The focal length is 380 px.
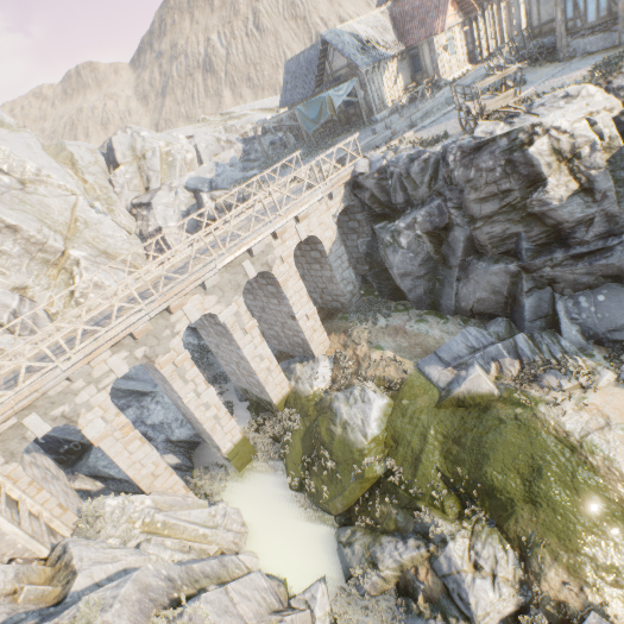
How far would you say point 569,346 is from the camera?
1380 cm

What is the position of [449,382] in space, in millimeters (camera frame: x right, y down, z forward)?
(5220, 2704, 14557)

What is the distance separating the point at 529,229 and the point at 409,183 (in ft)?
16.2

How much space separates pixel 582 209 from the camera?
12962 millimetres

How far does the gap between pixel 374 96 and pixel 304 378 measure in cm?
2186

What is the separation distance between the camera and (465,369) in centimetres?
1450

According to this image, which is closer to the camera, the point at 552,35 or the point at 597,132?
the point at 597,132

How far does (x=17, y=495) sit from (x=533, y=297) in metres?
18.5

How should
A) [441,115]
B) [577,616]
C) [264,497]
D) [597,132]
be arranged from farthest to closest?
[441,115] → [264,497] → [597,132] → [577,616]

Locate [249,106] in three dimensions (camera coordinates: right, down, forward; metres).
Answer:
(-8.15, -26.15, 49.50)

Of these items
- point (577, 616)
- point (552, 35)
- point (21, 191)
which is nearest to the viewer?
point (577, 616)

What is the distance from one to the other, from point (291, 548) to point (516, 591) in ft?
22.3

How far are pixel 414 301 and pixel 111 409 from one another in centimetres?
1337

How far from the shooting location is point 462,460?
12.1m

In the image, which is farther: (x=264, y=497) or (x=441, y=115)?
(x=441, y=115)

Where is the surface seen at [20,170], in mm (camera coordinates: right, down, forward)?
(-20411, -9836, 26353)

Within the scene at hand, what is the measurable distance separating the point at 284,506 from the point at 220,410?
176 inches

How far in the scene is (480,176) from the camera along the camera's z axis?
13.6 meters

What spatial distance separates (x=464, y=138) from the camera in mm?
14015

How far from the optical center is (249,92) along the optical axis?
81055mm

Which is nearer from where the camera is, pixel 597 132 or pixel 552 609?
pixel 552 609

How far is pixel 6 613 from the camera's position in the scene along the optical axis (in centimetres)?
719

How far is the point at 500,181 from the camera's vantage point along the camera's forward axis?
13424 millimetres
